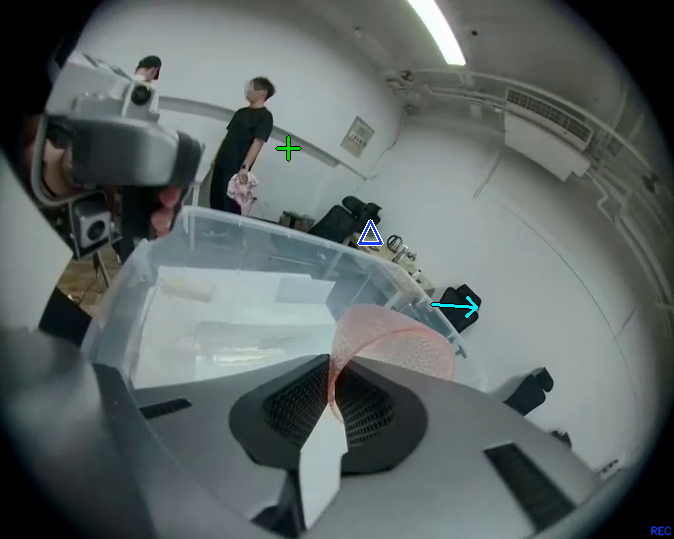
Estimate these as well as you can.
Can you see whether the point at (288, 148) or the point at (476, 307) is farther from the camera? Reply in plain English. The point at (288, 148) is deeper.
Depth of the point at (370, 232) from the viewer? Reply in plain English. Looks like 2.85 meters.
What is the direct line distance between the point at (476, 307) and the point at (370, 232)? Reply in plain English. About 2.06 meters.
